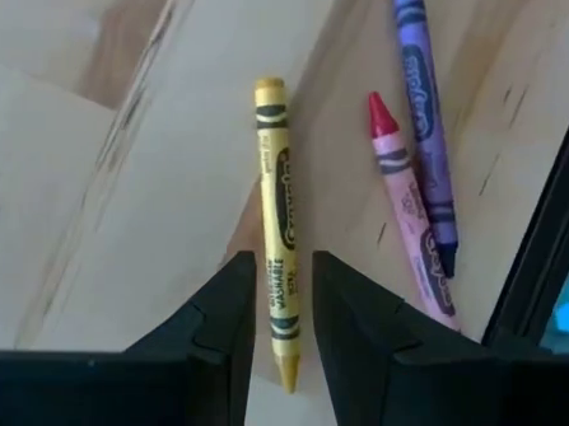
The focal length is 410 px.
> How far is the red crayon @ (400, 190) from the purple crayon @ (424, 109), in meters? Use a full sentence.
In the real scene, the red crayon @ (400, 190) and the purple crayon @ (424, 109) are separated by 0.025 m, point to point.
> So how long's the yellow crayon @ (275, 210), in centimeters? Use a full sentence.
Judging from the image, the yellow crayon @ (275, 210) is about 9.3 cm long.
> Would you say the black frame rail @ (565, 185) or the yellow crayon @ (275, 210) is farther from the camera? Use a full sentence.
As for the black frame rail @ (565, 185) and the yellow crayon @ (275, 210), the farther away is the black frame rail.
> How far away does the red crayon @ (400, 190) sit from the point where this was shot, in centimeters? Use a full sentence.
The distance between the lens and the red crayon @ (400, 190) is 12.6 cm.
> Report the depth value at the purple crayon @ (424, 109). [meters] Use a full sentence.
The distance from the camera to the purple crayon @ (424, 109) is 0.125 m.
